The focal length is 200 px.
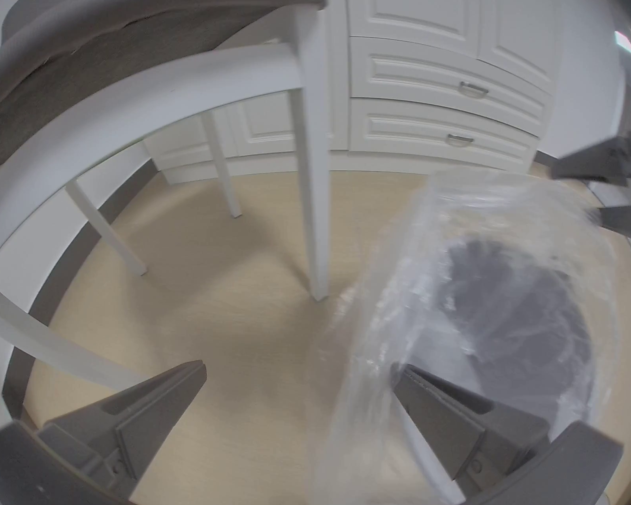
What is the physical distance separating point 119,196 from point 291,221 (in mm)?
847

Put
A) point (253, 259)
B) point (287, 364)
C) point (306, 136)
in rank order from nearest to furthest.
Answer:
point (306, 136) → point (287, 364) → point (253, 259)

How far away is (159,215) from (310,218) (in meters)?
0.703

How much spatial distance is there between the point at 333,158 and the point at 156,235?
67.8 centimetres

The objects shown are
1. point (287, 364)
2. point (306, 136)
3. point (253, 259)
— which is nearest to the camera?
point (306, 136)

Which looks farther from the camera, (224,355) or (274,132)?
(274,132)

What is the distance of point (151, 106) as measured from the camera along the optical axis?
0.080 m

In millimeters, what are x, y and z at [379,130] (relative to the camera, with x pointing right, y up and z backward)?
(220, 406, -623)

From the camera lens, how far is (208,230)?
56.1 cm

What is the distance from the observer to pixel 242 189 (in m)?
0.696

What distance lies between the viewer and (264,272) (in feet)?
1.479

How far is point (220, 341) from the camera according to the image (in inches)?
13.52

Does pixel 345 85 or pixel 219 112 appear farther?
pixel 219 112

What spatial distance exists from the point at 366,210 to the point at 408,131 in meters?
0.332

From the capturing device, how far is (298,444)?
23.3 cm

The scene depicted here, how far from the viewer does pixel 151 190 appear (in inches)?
30.73

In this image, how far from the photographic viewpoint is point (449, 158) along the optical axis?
662 mm

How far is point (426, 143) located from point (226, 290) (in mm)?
782

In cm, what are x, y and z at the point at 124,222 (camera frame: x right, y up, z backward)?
(-78.5, 14.0, -63.4)

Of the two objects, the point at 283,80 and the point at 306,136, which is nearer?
the point at 283,80

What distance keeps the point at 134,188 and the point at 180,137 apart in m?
0.420

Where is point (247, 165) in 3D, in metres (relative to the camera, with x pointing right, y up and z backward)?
(-0.259, 0.342, -0.740)

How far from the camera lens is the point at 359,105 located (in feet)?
1.842
